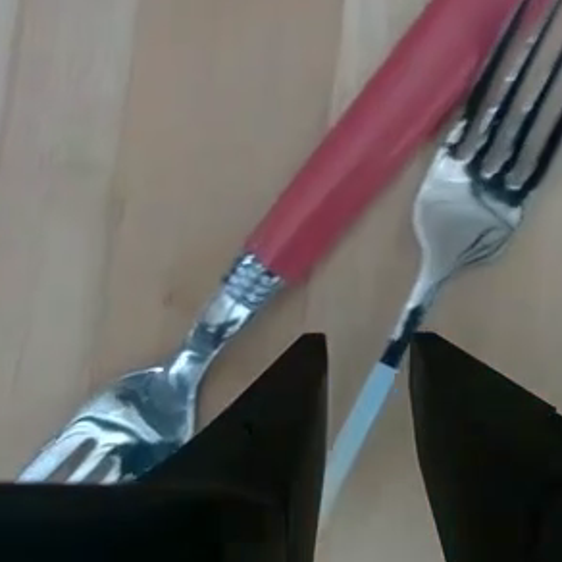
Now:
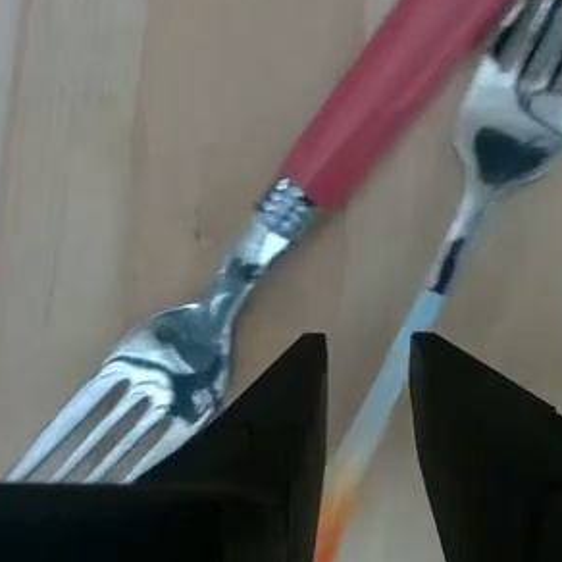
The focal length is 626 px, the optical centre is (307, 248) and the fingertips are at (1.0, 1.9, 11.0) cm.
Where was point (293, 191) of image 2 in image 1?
[257, 266]
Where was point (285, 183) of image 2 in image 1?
[251, 259]
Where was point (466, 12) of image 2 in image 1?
[425, 105]
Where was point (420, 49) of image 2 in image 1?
[380, 139]
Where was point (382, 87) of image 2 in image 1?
[345, 170]
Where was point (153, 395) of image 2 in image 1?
[116, 456]
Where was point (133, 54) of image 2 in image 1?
[114, 127]
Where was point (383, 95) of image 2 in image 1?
[347, 177]
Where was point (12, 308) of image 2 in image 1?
out of view
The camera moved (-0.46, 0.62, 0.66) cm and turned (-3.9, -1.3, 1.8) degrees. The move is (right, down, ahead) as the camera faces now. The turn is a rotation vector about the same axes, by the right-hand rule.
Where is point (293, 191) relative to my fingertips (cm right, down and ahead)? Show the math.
In image 1: (257, 266)
Lens distortion: small
With the camera's turn undone = (257, 266) rotated by (3.9, 1.3, -1.8) degrees = (271, 225)
Parallax in y = 225 - 191 = 34 px
Pixels from centre = 225 - 248 = -23 px
Depth = (focal length · move down - pixels from centre · move ahead) / parallax = (626 · 0.62 - (-23) · 0.66) / 34 = (388.12 - (-15.18)) / 34 = 403.3 / 34 = 11.9 cm
Right of the camera = (x - centre x) · depth / focal length = (293 - 307) · 11.9 / 626 = -0.3 cm
Down from the camera = (y - centre y) · depth / focal length = (191 - 248) · 11.9 / 626 = -1.1 cm
Offset = (right, down, depth) - fingertips = (-0.3, -1.1, 11.9) - (1.0, 1.9, 11.0) = (-1.3, -3.0, 0.9) cm
If I closed now, would that point be between the fingertips? no
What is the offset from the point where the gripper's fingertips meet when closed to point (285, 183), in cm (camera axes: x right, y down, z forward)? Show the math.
In image 1: (251, 259)
Lens distortion: small
With the camera's turn undone = (251, 259) rotated by (3.9, 1.3, -1.8) degrees = (265, 218)
Parallax in y = 218 - 183 = 35 px
Pixels from centre = 218 - 248 = -30 px
Depth = (focal length · move down - pixels from centre · move ahead) / parallax = (626 · 0.62 - (-30) · 0.66) / 35 = (388.12 - (-19.8)) / 35 = 407.92 / 35 = 11.7 cm
Right of the camera = (x - centre x) · depth / focal length = (285 - 307) · 11.7 / 626 = -0.4 cm
Down from the camera = (y - centre y) · depth / focal length = (183 - 248) · 11.7 / 626 = -1.2 cm
Offset = (right, down, depth) - fingertips = (-0.4, -1.2, 11.7) - (1.0, 1.9, 11.0) = (-1.4, -3.1, 0.7) cm
If I closed now, would that point be between the fingertips? no
